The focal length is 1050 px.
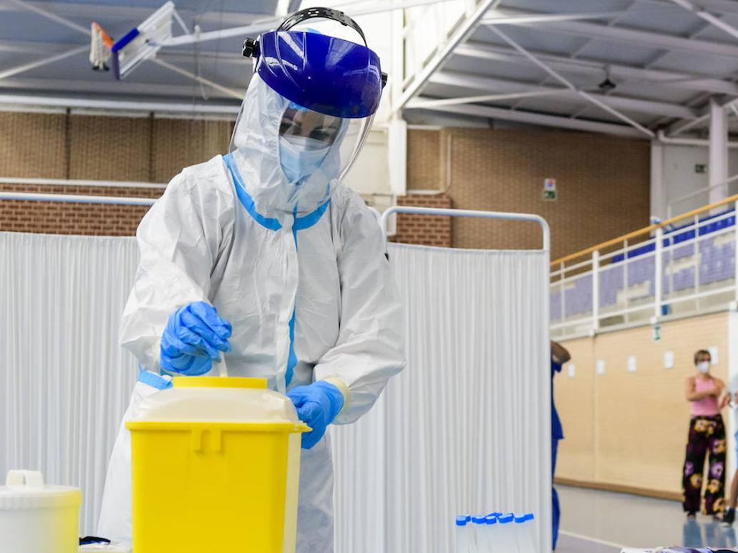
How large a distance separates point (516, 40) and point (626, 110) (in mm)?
3098

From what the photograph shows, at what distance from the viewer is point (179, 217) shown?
2103 millimetres

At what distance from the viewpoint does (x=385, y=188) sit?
1452 cm

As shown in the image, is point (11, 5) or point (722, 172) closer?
point (11, 5)

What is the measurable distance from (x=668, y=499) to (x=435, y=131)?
6.44m

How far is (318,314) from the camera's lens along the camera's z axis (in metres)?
2.21

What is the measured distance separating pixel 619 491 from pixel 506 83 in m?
5.56

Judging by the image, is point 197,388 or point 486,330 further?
point 486,330

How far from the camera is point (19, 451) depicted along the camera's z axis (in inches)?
148

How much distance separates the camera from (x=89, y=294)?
3874 millimetres

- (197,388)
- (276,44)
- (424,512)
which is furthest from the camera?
(424,512)

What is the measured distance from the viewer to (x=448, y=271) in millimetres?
4326

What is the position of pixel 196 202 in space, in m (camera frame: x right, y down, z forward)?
(-0.35, -0.15, 2.14)

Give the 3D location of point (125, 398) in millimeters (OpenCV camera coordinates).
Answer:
(-904, 455, 3876)

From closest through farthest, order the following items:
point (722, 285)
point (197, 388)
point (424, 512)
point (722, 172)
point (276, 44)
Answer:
point (197, 388)
point (276, 44)
point (424, 512)
point (722, 285)
point (722, 172)

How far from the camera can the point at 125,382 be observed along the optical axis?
12.7 feet

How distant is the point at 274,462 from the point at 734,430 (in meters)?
7.46

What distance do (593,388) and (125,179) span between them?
6538 millimetres

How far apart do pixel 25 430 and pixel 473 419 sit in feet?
5.77

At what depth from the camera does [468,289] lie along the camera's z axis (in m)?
4.35

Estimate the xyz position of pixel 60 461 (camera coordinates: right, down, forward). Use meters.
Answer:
(-1.12, 0.67, 3.79)

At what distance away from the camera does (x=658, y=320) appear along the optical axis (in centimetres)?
1142
